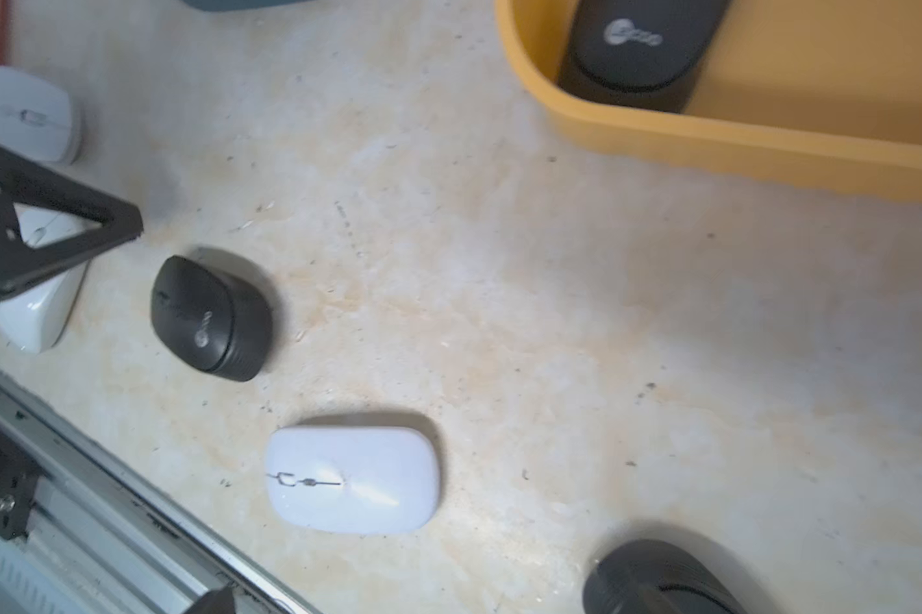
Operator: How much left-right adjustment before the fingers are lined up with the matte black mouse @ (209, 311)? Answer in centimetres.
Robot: Left 13.0 cm
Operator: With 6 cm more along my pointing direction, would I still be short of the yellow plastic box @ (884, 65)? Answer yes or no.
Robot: Yes
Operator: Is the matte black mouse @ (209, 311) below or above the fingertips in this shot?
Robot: Above
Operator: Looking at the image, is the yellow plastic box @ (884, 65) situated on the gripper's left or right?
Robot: Right
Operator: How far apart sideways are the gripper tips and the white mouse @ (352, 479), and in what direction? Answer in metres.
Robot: Left 0.045 m
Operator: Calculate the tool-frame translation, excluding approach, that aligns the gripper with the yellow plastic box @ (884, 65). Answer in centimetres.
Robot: Right 17.6 cm, up 10.3 cm
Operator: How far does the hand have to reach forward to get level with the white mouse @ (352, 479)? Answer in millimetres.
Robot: 118 mm
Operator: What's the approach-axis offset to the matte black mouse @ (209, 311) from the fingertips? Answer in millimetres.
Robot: 168 mm
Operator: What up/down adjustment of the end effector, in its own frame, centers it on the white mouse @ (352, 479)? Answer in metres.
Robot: Down 0.079 m
